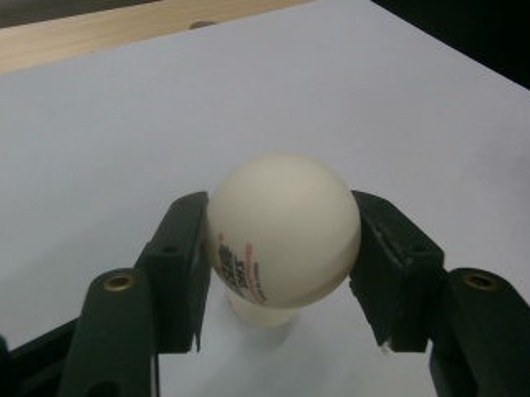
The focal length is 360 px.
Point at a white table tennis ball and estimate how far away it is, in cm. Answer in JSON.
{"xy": [284, 219], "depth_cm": 6.5}
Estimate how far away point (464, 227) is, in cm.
26.5
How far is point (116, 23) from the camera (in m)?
0.388
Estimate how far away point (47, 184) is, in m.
0.220
